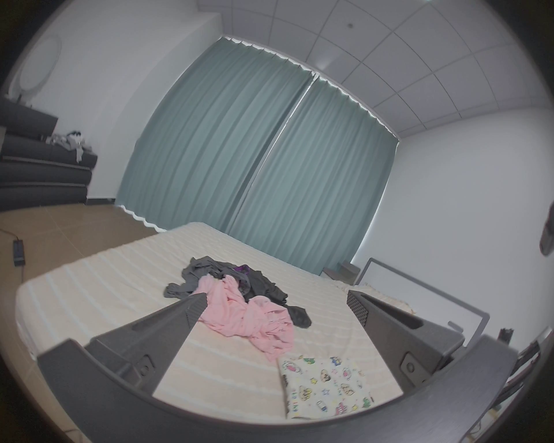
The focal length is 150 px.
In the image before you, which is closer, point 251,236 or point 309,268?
point 251,236

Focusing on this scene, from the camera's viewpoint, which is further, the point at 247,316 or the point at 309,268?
the point at 309,268

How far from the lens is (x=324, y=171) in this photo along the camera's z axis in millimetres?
1758

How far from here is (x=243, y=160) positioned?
1584 millimetres

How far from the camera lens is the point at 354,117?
173.9 cm

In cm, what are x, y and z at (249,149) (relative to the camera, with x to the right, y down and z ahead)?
(-30.1, -81.3, 158.0)

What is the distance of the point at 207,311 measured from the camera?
0.399 metres

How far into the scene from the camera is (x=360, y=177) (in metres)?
1.852

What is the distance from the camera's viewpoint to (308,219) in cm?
181.3

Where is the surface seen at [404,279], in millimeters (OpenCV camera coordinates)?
(1253, 563, 1122)

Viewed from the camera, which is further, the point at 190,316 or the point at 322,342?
the point at 322,342

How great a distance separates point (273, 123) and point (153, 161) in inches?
59.03

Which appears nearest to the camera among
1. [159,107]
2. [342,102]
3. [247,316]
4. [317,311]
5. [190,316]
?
[190,316]

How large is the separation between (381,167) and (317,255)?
5.400 ft

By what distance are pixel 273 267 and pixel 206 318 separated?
0.854 meters

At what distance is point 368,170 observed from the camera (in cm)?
185.7

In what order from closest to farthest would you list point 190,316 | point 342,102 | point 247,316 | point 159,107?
point 190,316
point 247,316
point 159,107
point 342,102

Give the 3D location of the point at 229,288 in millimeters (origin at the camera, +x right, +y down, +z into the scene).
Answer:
(-184, 263, 543)

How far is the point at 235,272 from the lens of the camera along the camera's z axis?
622mm

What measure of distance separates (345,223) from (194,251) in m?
1.808

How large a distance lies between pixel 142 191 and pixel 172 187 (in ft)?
1.398

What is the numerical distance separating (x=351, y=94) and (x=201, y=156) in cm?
228.1

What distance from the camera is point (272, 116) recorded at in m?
1.560
